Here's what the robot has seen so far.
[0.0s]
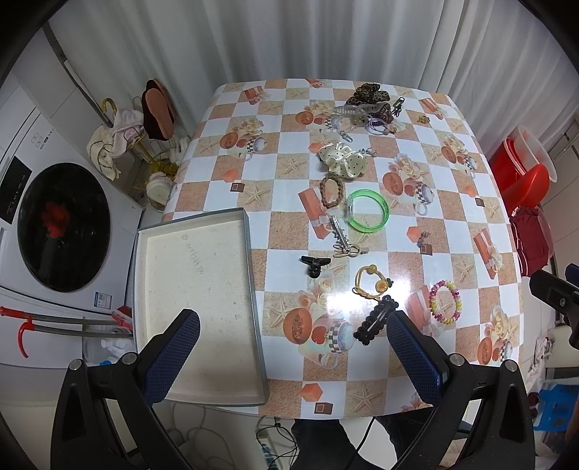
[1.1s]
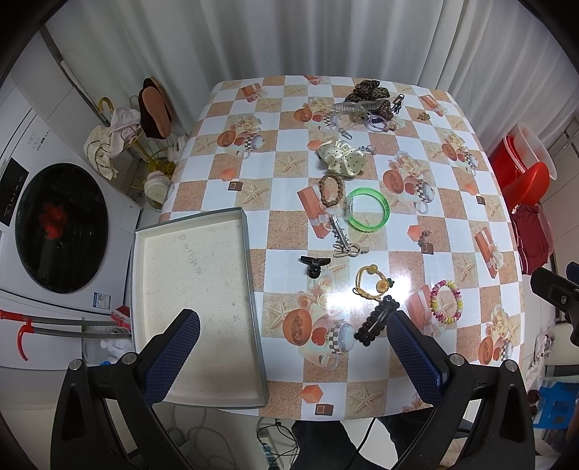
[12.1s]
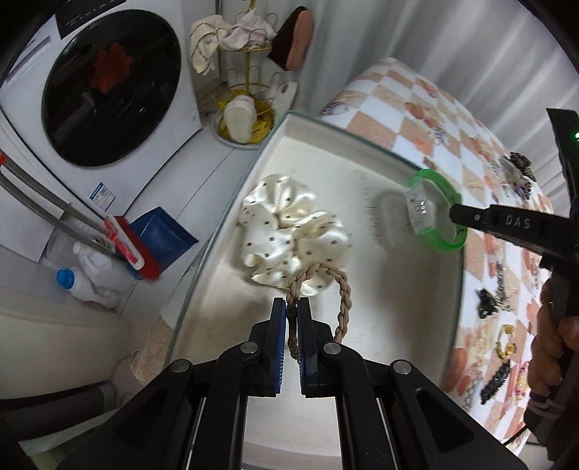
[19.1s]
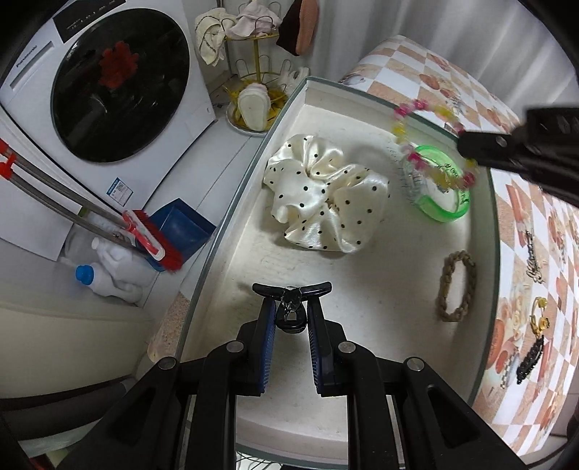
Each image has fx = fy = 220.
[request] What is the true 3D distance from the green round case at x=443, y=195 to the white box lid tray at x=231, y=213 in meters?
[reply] Approximately 0.190m.
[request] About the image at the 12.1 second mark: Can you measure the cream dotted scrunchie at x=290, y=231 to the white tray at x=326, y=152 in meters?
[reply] Approximately 0.124m.
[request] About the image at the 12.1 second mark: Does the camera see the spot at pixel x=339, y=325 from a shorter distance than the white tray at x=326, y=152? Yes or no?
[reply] Yes.
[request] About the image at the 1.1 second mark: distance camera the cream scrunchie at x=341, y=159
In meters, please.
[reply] Approximately 0.354m.
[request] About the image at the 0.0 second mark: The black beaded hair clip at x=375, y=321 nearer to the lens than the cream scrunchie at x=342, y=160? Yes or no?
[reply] Yes.
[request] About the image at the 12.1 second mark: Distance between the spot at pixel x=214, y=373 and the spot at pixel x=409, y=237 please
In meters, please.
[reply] Approximately 0.206m.
